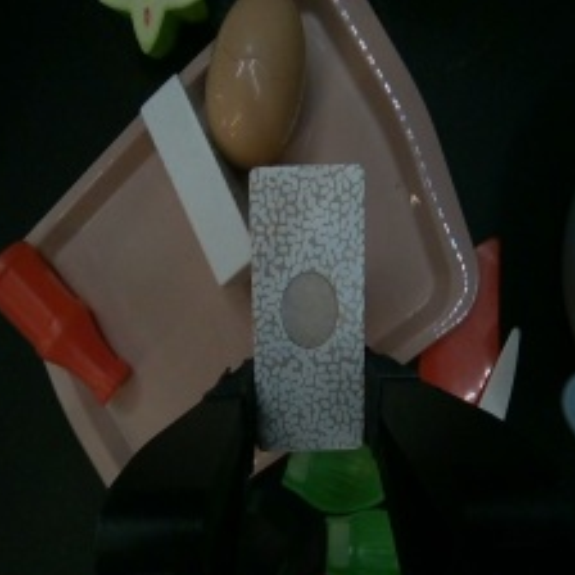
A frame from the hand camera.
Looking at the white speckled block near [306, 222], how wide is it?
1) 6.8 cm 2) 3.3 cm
2
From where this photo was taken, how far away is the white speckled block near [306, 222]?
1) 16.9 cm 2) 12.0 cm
2
